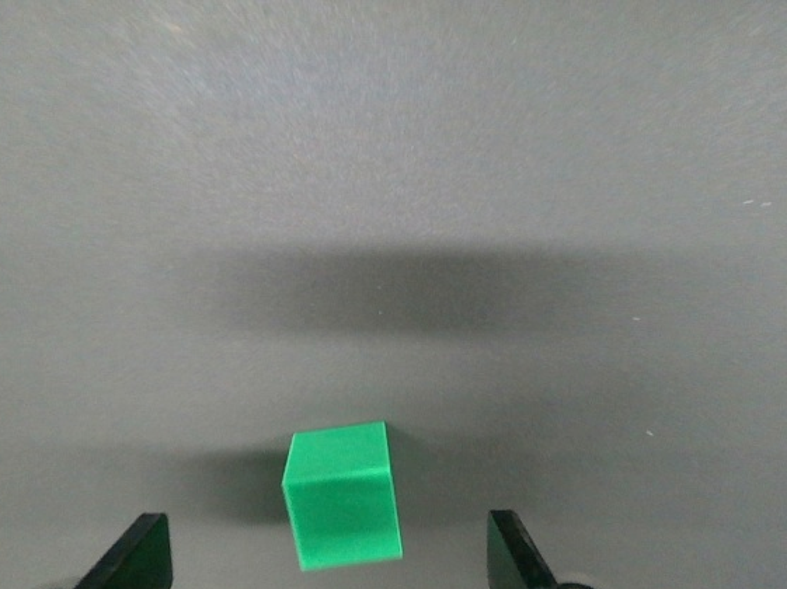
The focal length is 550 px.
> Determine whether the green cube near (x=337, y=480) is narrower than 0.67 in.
no
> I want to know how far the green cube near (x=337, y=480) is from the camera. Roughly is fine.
7 in
